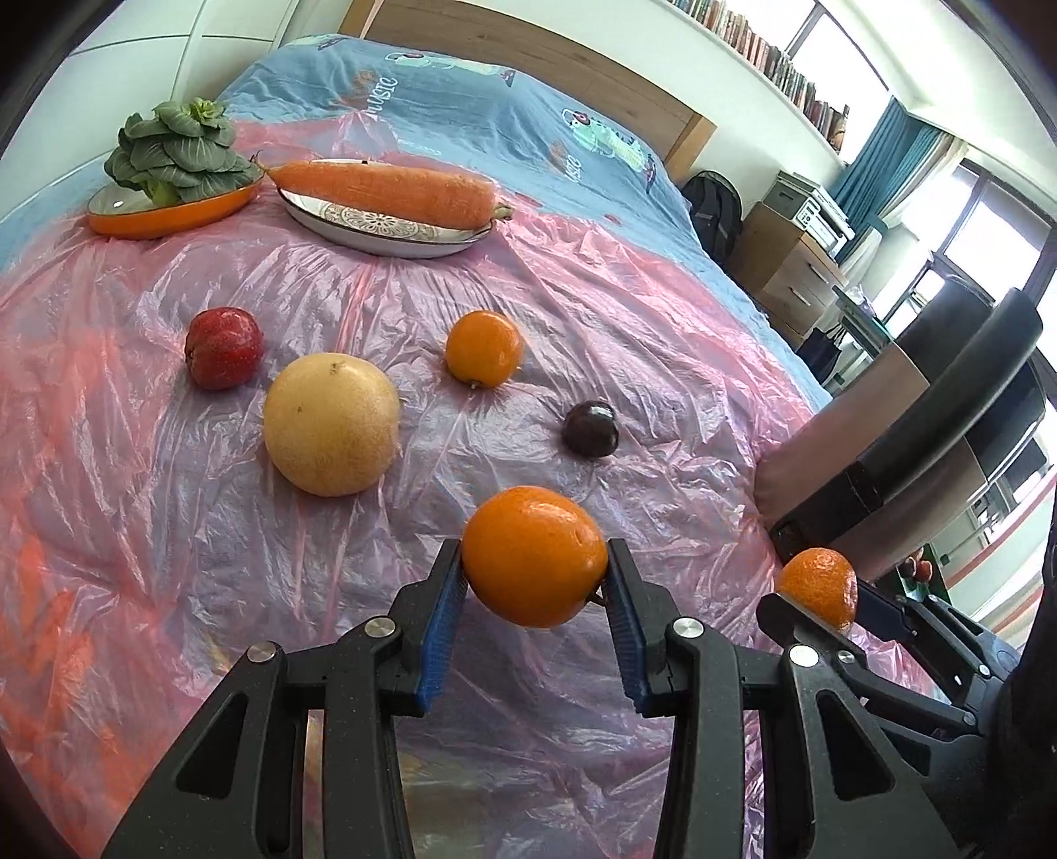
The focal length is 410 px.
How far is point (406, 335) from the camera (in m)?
0.194
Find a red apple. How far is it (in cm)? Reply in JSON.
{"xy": [224, 347], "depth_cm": 11.8}
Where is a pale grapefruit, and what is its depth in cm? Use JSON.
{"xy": [331, 423], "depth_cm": 11.5}
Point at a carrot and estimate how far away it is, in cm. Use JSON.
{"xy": [390, 208], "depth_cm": 25.6}
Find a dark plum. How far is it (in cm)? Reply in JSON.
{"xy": [590, 428], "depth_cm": 19.1}
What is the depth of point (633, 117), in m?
1.187
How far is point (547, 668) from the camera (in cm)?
12.3
